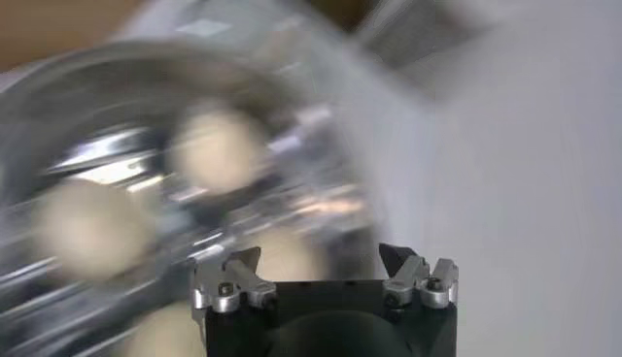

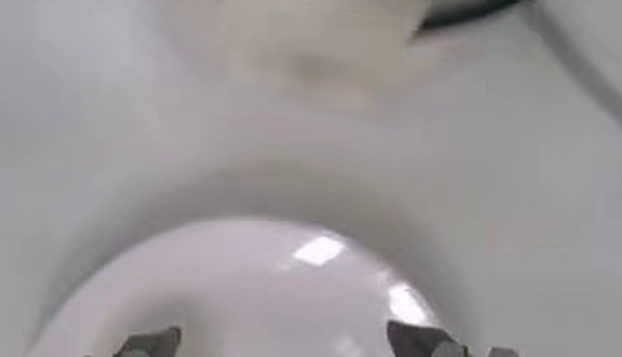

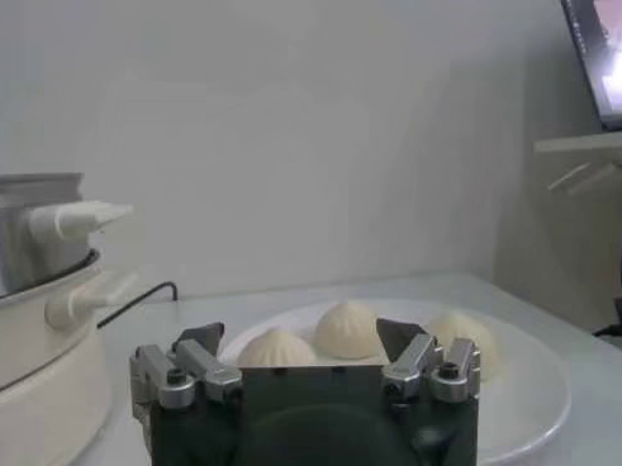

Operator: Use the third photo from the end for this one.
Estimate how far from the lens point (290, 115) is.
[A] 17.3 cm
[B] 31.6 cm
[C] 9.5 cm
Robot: B
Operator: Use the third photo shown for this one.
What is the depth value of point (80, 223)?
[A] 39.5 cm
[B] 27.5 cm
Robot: B
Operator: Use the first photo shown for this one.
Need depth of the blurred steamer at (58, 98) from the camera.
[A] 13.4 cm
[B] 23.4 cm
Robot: B
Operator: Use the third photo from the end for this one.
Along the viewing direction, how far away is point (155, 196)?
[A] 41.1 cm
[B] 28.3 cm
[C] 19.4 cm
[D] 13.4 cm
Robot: B
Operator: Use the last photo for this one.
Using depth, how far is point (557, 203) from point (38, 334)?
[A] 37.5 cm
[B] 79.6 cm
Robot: B
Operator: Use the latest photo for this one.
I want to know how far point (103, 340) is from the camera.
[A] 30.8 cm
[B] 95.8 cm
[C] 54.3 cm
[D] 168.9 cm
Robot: C
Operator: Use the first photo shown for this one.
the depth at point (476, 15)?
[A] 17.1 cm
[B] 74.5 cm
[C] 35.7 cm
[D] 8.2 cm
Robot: B
